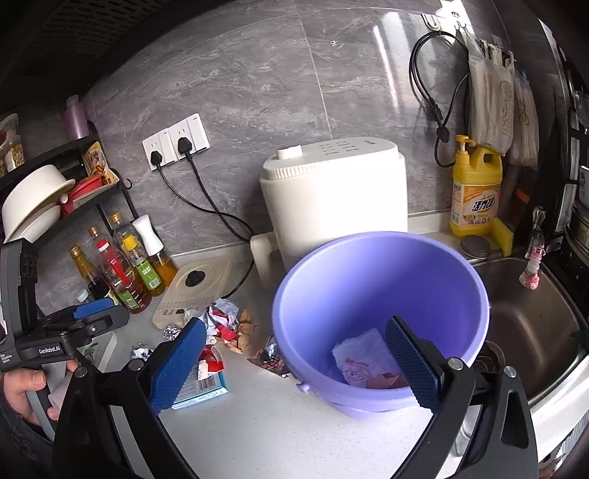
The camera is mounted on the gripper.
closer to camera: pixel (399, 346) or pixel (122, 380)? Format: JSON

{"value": "pixel (122, 380)"}

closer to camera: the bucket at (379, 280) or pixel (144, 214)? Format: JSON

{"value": "bucket at (379, 280)"}

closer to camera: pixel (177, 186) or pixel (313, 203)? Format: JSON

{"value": "pixel (313, 203)"}

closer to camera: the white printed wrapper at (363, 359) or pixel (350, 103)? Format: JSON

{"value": "white printed wrapper at (363, 359)"}

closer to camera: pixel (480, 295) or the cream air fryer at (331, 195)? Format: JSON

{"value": "pixel (480, 295)"}

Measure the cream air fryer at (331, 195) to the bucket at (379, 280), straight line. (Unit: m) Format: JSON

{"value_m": 0.124}

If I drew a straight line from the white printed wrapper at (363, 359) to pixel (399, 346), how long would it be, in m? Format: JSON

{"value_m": 0.209}

